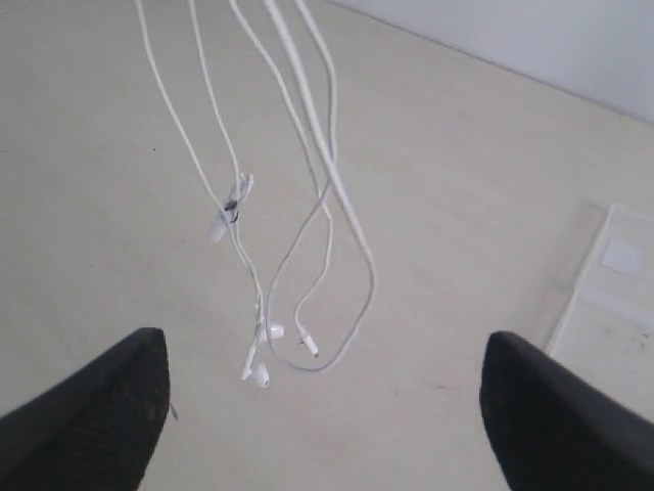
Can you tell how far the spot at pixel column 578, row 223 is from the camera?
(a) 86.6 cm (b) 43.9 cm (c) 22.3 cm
(b) 43.9 cm
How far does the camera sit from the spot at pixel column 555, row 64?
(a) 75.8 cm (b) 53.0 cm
(b) 53.0 cm
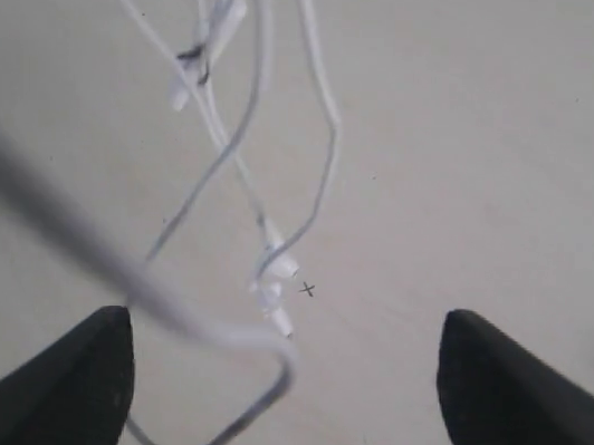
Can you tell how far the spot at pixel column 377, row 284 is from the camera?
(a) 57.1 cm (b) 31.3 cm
(b) 31.3 cm
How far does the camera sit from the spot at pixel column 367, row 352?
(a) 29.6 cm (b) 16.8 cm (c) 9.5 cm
(a) 29.6 cm
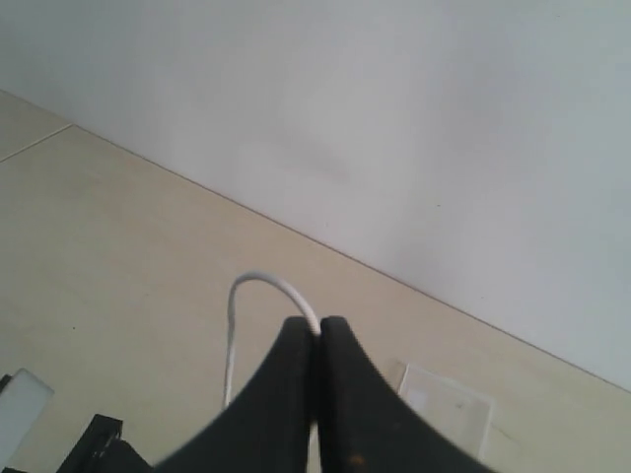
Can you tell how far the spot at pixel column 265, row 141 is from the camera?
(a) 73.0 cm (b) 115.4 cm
(a) 73.0 cm
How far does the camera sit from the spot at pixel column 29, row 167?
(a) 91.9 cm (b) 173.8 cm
(a) 91.9 cm
